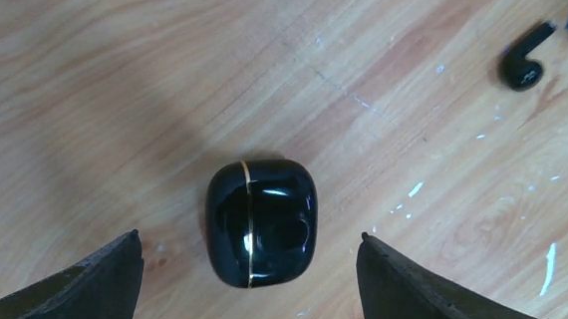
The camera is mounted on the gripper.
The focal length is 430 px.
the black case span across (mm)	43
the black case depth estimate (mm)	160
